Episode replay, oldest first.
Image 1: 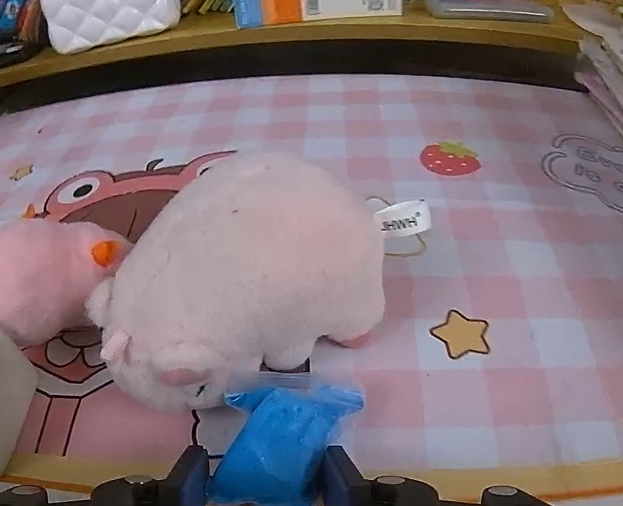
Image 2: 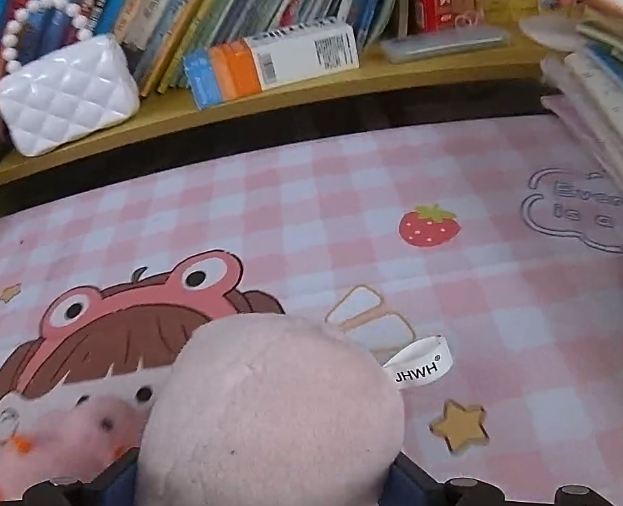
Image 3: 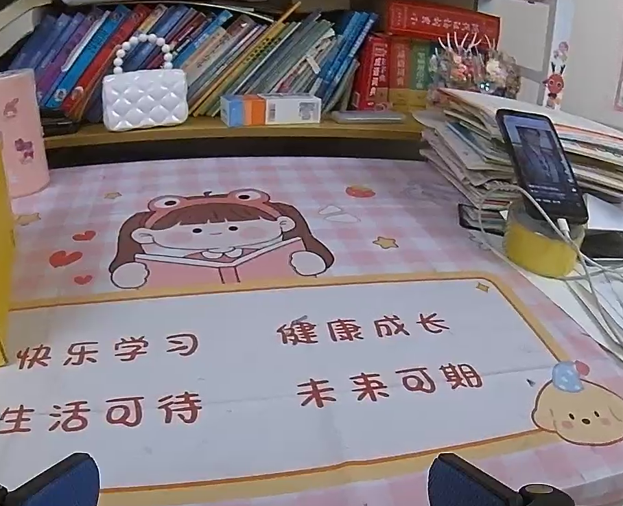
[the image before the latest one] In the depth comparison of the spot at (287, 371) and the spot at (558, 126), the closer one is the spot at (287, 371).
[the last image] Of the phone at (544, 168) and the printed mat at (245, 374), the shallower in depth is the printed mat.
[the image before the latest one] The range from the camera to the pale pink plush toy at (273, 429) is 107 mm.
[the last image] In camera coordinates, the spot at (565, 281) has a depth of 483 mm.
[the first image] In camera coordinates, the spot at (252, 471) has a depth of 119 mm.
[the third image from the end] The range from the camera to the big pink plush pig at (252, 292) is 151 mm.
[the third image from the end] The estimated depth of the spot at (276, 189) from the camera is 164 mm.
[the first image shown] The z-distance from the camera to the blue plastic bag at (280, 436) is 127 mm.
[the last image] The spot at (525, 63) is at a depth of 833 mm.
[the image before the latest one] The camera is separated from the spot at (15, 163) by 434 mm.
